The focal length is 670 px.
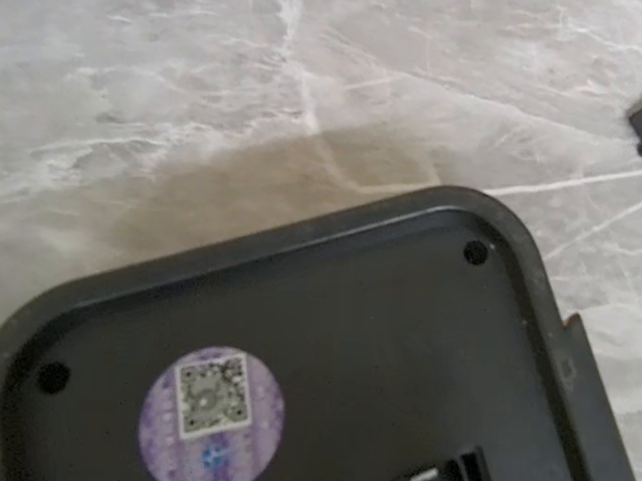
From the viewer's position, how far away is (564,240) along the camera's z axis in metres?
0.168

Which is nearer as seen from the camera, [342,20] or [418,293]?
[418,293]

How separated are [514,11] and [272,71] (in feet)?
0.231

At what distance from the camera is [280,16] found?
0.611 feet

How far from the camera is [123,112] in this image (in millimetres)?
181

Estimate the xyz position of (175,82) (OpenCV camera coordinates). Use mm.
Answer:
(-34, -38, 182)

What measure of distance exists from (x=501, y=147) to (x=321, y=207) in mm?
50

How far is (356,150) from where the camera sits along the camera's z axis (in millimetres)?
176

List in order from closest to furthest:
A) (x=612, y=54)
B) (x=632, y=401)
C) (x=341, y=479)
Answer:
(x=341, y=479) → (x=632, y=401) → (x=612, y=54)

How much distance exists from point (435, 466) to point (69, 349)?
2.59 inches

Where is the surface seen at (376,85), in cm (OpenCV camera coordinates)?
(1.6, -3.9, 18.0)

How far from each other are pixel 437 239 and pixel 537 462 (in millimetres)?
44

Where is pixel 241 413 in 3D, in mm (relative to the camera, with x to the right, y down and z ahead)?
(-12, 28, 125)

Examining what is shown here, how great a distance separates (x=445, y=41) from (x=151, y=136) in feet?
0.260

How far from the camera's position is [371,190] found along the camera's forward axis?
0.173 metres

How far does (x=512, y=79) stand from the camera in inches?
7.08

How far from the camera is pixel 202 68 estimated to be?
183 mm

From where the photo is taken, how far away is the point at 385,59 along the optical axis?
18.2 cm

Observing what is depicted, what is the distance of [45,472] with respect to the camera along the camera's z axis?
12.6 cm

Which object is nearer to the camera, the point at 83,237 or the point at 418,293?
the point at 418,293

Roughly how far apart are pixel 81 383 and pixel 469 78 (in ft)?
0.375

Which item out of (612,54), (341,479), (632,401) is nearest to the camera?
(341,479)

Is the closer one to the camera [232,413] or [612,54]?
[232,413]
